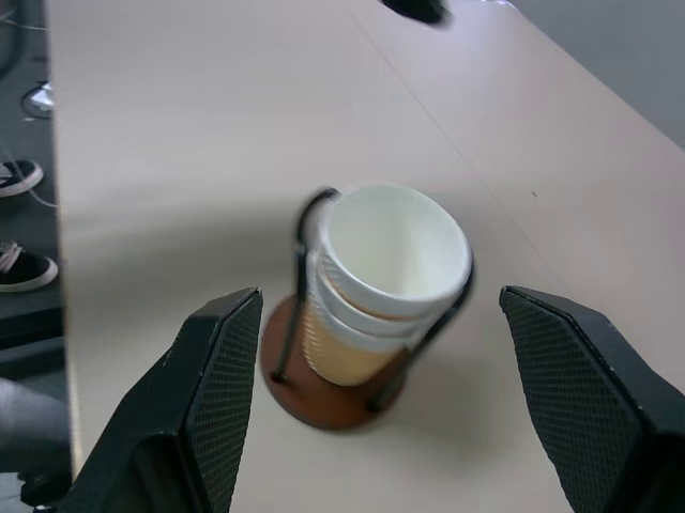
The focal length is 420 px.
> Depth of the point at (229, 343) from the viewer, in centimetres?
7.8 centimetres
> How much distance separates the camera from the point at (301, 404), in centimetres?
25.8 centimetres
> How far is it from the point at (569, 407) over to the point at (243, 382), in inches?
2.4 inches
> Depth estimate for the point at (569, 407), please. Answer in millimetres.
74 millimetres
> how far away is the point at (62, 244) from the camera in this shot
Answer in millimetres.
294 millimetres
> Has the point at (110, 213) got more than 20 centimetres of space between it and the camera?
yep
